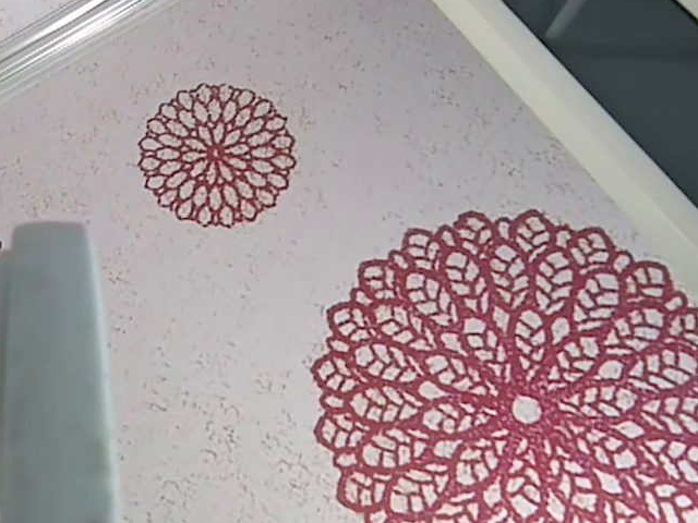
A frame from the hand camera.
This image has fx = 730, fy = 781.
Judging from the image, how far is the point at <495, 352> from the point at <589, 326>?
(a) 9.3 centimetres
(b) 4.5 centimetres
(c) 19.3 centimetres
(a) 9.3 centimetres

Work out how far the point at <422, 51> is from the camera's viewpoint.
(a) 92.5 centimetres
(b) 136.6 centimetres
(a) 92.5 centimetres

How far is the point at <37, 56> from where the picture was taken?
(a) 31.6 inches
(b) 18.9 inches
(a) 31.6 inches

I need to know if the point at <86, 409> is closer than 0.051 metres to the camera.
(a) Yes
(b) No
(b) No

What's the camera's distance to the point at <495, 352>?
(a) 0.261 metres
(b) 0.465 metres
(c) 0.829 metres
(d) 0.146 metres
(c) 0.829 metres

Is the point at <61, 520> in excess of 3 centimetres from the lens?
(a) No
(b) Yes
(b) Yes

